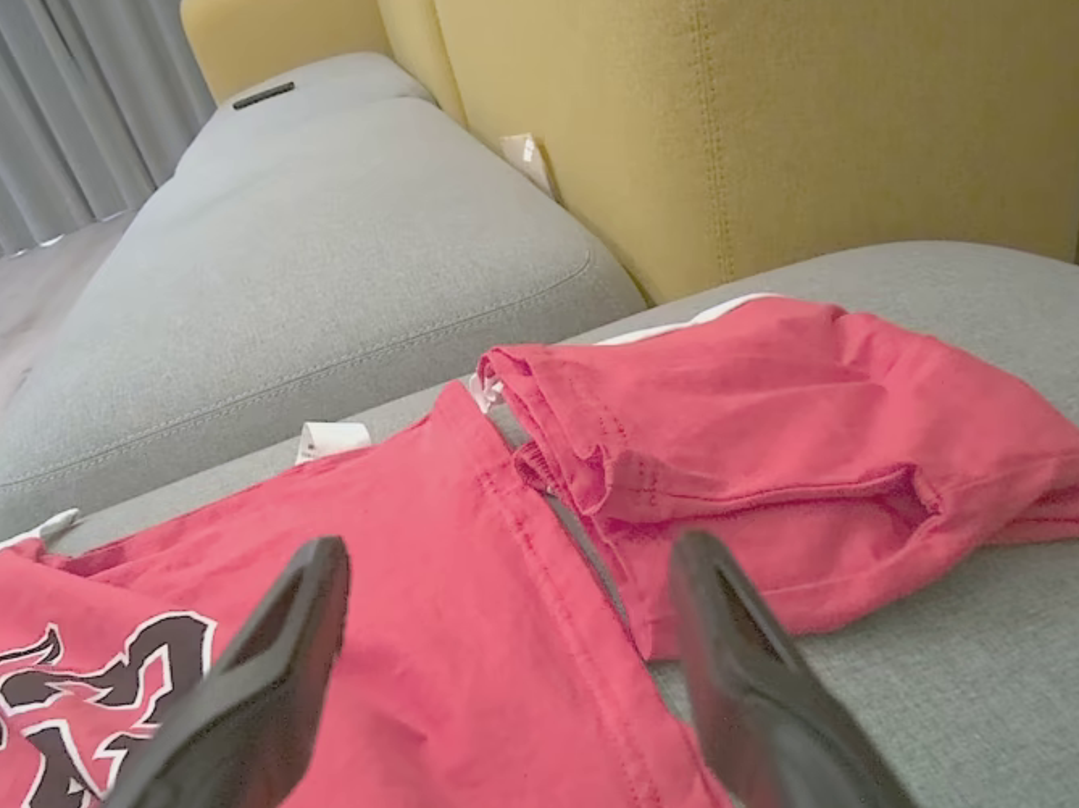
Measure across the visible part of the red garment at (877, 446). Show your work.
True span: about 14.7 cm
Endpoints: (572, 507), (1057, 411)
Span in pixels = sqrt((1057 - 572)^2 + (507 - 411)^2) = 494 px
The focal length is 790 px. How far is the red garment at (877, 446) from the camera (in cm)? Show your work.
Distance from the camera = focal length * true span / span in pixels = 790 * 14.7 / 494 = 23.5 cm
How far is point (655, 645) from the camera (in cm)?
21.5
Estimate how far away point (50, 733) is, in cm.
25.8
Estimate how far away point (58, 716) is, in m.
0.261
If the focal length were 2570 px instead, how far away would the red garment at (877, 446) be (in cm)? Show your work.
Distance from the camera = focal length * true span / span in pixels = 2570 * 14.7 / 494 = 76.5 cm
